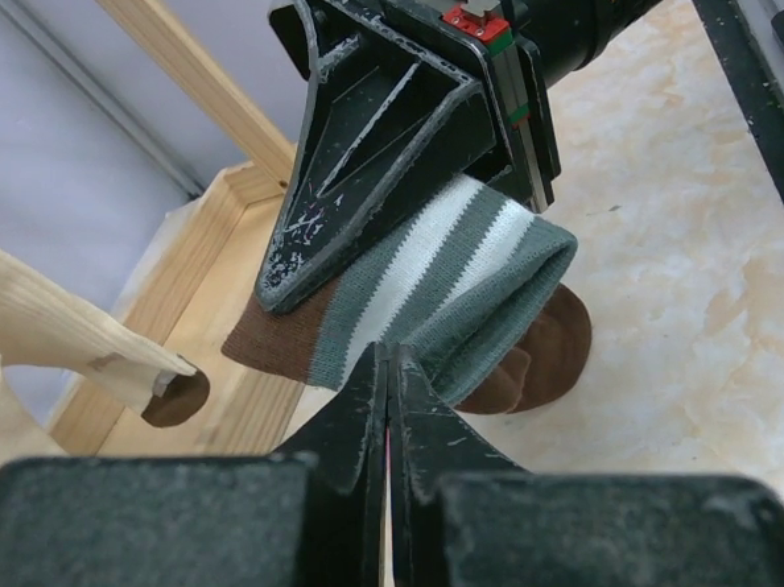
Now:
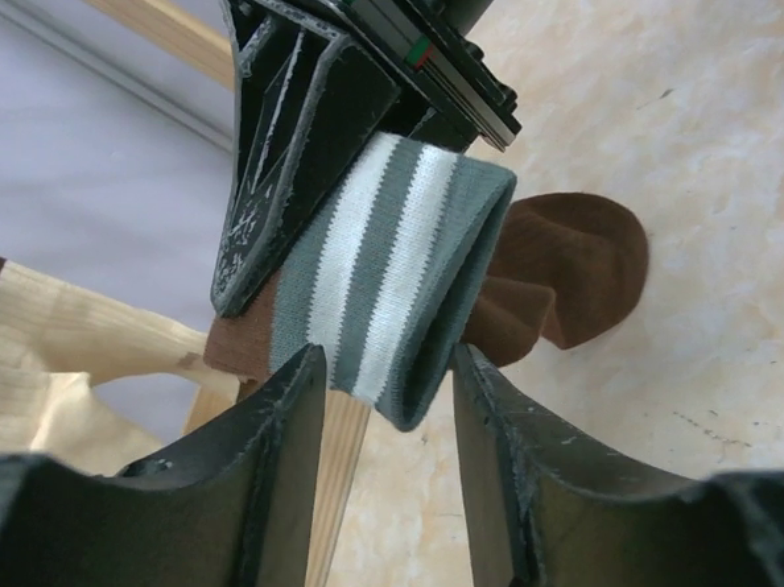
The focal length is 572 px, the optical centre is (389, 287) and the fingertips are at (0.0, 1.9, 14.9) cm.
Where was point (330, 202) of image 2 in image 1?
[404, 225]
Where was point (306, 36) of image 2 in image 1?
[421, 68]
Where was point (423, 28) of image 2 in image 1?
[531, 96]
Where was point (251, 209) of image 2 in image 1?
[315, 211]
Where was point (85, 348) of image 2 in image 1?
out of view
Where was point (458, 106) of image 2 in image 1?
[528, 170]
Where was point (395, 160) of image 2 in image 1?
[476, 203]
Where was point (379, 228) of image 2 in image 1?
[447, 262]
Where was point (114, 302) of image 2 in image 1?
[44, 280]
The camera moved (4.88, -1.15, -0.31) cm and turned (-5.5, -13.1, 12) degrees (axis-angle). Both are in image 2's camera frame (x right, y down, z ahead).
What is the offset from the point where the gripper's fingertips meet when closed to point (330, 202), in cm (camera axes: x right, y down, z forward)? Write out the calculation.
Match in image 1: (404, 225)
Lens distortion: small
Without the rotation = (404, 225) rotated by (5.5, 13.1, -12) degrees = (518, 150)
Parallax in x = 518 - 330 = 188 px
Pixels from centre = 518 - 389 = 129 px
Depth = (focal length * move right - pixels from centre * move ahead) / parallax = (572 * 4.88 - 129 * (-0.31)) / 188 = (2791.36 - (-39.99)) / 188 = 2831.35 / 188 = 15.1 cm
Right of the camera = (x - centre x) * depth / focal length = (330 - 389) * 15.1 / 572 = -1.6 cm
Down from the camera = (y - centre y) * depth / focal length = (202 - 287) * 15.1 / 572 = -2.2 cm
From the fingertips = (right, down, depth) - fingertips = (-1.6, -2.2, 15.1) - (0.0, 1.9, 14.9) = (-1.6, -4.1, 0.2) cm
Between the fingers? no
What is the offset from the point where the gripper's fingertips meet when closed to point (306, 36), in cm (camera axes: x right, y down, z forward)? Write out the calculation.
Match in image 1: (421, 68)
Lens distortion: small
Without the rotation = (421, 68) rotated by (5.5, 13.1, -12) degrees = (503, -22)
Parallax in x = 503 - 306 = 197 px
Pixels from centre = 503 - 389 = 114 px
Depth = (focal length * move right - pixels from centre * move ahead) / parallax = (572 * 4.88 - 114 * (-0.31)) / 197 = (2791.36 - (-35.34)) / 197 = 2826.7 / 197 = 14.3 cm
Right of the camera = (x - centre x) * depth / focal length = (306 - 389) * 14.3 / 572 = -2.1 cm
Down from the camera = (y - centre y) * depth / focal length = (36 - 287) * 14.3 / 572 = -6.3 cm
From the fingertips = (right, down, depth) - fingertips = (-2.1, -6.3, 14.3) - (0.0, 1.9, 14.9) = (-2.1, -8.2, -0.6) cm
Between the fingers? no
